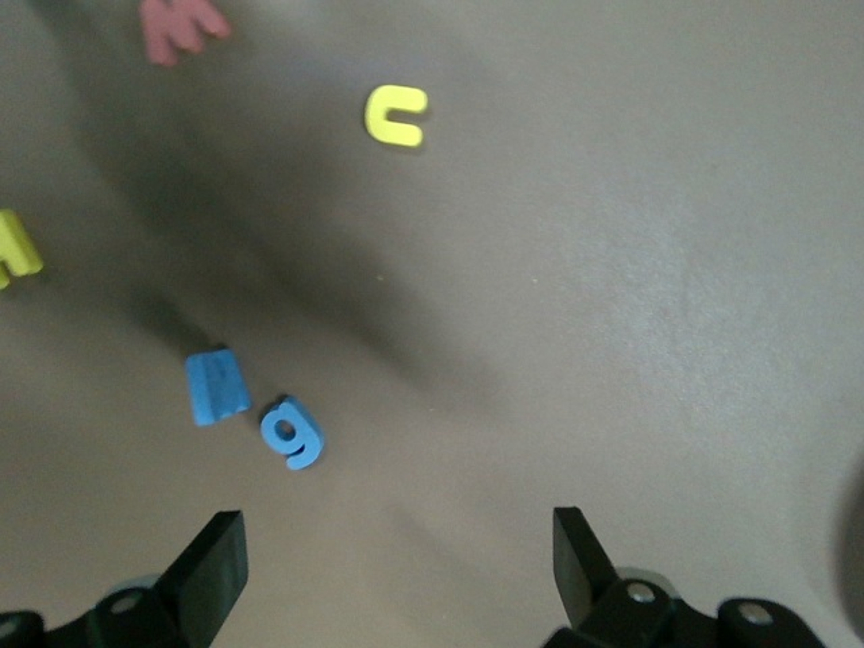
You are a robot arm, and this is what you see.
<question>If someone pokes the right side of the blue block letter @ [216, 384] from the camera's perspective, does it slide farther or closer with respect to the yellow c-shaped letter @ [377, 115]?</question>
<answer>Farther</answer>
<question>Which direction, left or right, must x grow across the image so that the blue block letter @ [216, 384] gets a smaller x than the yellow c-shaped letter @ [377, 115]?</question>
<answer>Right</answer>
